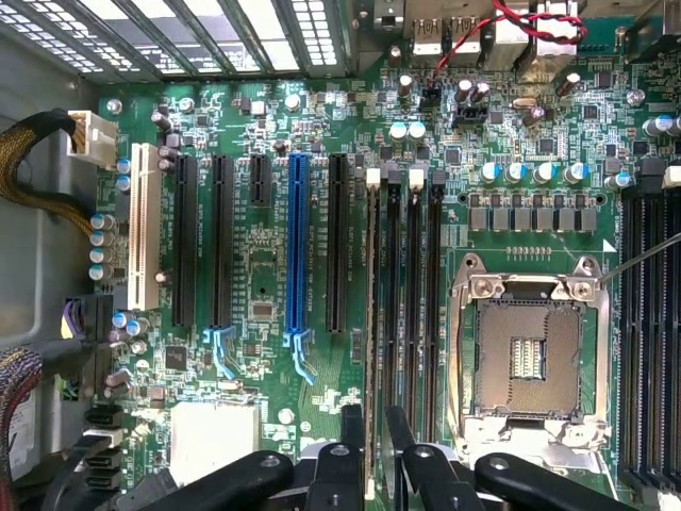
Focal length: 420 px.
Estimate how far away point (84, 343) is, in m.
0.178
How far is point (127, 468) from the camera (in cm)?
22.9
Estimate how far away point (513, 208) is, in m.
0.209
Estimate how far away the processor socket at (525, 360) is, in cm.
20.5
